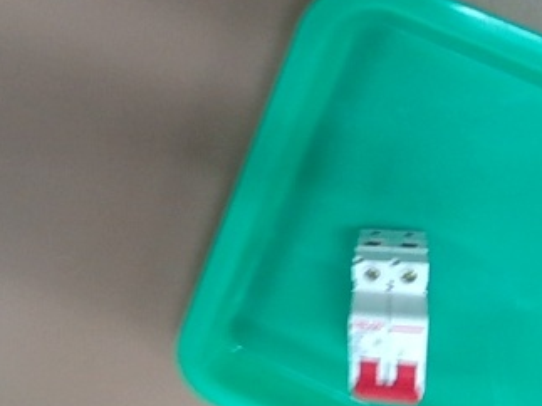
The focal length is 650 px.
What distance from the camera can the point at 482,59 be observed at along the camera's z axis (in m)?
0.309

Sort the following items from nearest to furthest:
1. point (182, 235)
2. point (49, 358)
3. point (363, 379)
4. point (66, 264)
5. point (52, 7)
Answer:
point (363, 379), point (52, 7), point (182, 235), point (66, 264), point (49, 358)

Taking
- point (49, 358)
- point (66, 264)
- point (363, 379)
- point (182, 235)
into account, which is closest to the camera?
point (363, 379)

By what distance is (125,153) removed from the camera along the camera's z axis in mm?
369

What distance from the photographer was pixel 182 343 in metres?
0.380

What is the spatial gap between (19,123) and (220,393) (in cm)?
19.9

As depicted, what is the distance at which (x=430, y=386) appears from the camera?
1.269 feet

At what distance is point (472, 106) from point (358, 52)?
0.061m

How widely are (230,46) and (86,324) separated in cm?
21.1

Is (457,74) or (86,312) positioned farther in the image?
(86,312)

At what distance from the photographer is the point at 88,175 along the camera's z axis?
14.94 inches

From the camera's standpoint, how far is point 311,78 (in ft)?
1.000

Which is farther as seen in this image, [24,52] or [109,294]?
[109,294]

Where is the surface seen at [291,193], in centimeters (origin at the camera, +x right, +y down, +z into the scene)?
(1.0, -0.5, 35.6)

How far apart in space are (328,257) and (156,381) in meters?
0.153

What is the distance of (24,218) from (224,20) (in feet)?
0.595

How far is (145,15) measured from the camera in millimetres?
335

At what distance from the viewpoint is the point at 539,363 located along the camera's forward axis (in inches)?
14.42

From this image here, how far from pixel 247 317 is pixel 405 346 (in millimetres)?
118

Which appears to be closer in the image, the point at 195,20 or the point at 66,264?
the point at 195,20

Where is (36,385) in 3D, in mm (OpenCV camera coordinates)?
(-167, 129, 454)

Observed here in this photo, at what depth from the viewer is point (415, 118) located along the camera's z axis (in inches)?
12.90

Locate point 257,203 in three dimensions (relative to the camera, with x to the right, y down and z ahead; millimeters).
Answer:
(-7, 0, 334)
